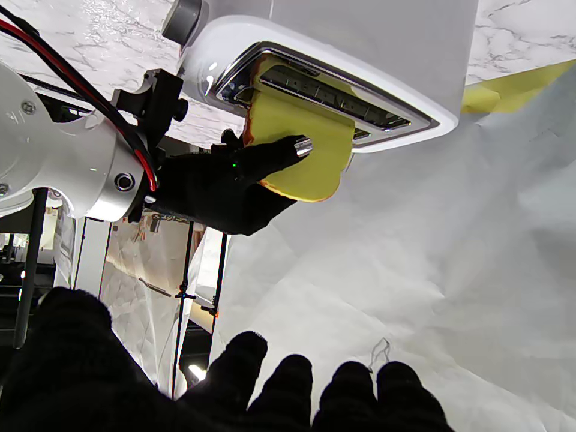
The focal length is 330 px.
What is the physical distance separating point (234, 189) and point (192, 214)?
1.63 inches

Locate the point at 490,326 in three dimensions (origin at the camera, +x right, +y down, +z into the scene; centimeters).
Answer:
(40.9, 22.5, 68.2)

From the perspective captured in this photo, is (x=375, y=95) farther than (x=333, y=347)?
No

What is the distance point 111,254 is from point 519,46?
298.4 centimetres

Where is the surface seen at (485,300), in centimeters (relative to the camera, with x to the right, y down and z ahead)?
(41.4, 18.0, 71.2)

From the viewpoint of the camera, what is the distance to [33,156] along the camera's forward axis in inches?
6.50

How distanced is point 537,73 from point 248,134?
73.6 cm

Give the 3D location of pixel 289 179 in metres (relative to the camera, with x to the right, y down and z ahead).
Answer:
(0.001, -0.032, 0.287)

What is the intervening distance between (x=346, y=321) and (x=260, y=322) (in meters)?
0.272

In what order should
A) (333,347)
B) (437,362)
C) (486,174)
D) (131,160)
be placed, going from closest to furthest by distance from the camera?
(131,160)
(437,362)
(486,174)
(333,347)

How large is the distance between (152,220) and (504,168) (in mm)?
1955

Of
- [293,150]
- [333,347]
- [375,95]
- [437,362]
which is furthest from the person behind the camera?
[333,347]

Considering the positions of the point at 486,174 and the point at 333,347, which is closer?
the point at 486,174

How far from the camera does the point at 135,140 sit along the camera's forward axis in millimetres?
205

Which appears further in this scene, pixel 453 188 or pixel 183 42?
pixel 453 188

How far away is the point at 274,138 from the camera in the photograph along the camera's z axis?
27.7 cm

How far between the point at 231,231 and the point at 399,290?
65.4 cm

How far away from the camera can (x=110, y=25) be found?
46.7 cm

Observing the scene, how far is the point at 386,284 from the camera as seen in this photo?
838 millimetres

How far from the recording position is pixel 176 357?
5.116 ft

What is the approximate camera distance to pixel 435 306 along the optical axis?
78.5 centimetres

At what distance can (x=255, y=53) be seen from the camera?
0.203 meters

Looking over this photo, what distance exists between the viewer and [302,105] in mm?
275
